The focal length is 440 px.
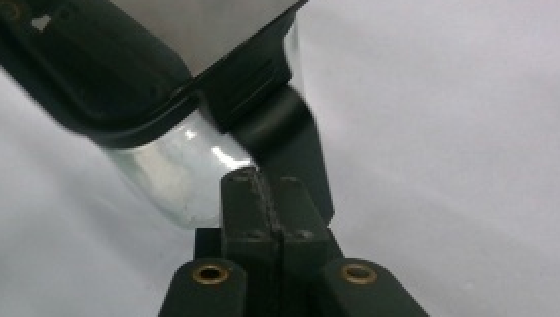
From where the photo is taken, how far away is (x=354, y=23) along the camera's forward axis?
0.214 metres

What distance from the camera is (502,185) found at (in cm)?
16.5

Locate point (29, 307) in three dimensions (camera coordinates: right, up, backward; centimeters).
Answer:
(-10.3, -6.2, -16.7)

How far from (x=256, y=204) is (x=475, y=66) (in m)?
0.141

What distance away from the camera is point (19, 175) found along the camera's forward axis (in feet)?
0.661

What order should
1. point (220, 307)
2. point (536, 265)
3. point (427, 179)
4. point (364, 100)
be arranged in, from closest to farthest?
point (220, 307), point (536, 265), point (427, 179), point (364, 100)

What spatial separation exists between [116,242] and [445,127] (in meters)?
0.139

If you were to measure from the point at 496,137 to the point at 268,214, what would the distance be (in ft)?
0.403

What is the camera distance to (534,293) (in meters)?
0.145

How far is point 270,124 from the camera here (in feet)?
0.318

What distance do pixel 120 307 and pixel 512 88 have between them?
0.568ft

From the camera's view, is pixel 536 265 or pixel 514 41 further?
pixel 514 41

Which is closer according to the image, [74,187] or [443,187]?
[443,187]

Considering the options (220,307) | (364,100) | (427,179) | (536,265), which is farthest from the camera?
(364,100)

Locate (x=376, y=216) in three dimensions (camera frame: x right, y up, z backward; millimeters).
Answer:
(34, -21, -166)

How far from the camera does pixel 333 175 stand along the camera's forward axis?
6.96 inches

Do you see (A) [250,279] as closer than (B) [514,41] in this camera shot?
Yes

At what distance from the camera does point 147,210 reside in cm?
18.1

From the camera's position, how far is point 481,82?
0.187 m

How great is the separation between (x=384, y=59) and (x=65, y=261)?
0.162 m

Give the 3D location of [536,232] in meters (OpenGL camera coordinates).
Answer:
(0.083, -0.025, -0.155)

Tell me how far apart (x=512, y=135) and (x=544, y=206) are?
0.094ft

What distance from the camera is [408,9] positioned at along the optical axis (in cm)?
21.3
